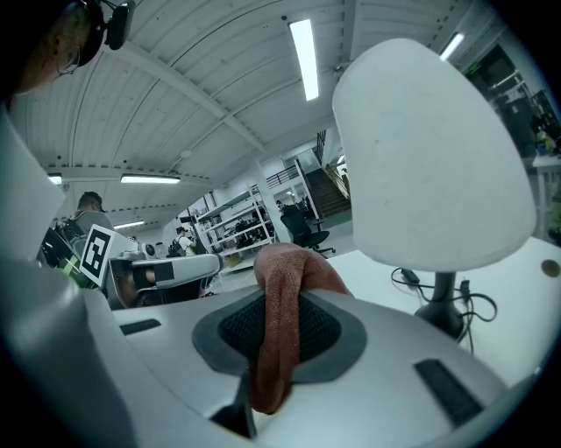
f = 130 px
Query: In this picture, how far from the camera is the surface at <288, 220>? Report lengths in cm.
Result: Around 241 cm.
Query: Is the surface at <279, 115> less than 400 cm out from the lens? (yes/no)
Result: Yes.
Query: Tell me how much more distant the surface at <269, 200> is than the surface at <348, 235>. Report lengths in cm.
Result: Around 47 cm.
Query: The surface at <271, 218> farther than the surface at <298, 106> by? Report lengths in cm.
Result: Around 117 cm.
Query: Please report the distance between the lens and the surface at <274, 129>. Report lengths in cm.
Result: Around 267 cm.
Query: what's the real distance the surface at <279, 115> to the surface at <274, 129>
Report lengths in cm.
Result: Around 47 cm.
